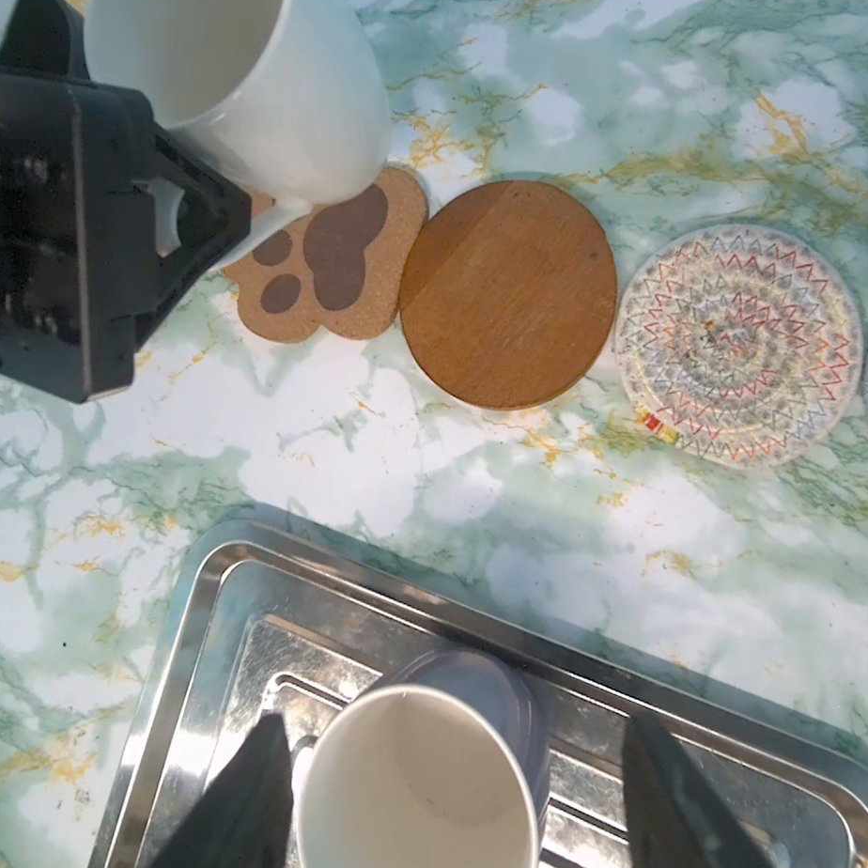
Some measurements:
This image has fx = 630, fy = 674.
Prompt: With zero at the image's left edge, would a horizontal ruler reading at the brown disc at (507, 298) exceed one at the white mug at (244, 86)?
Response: yes

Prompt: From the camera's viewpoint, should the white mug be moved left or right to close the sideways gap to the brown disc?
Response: right

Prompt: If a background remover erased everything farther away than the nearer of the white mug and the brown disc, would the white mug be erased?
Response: no

